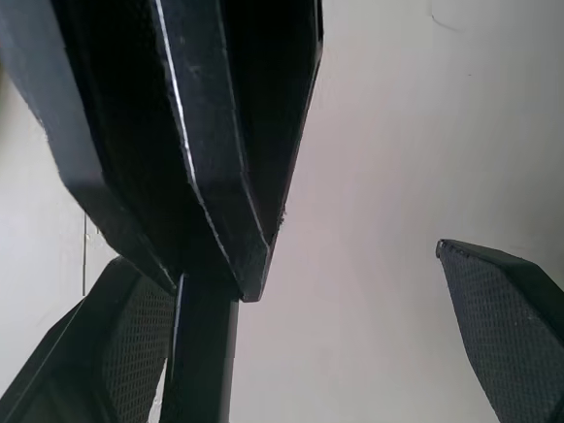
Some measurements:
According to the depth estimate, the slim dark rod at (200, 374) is 6 cm from the camera.
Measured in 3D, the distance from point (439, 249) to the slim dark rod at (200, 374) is 8 cm.
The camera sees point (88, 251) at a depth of 20 cm.
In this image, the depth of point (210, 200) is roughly 5 cm.
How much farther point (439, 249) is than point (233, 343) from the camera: 5 cm.
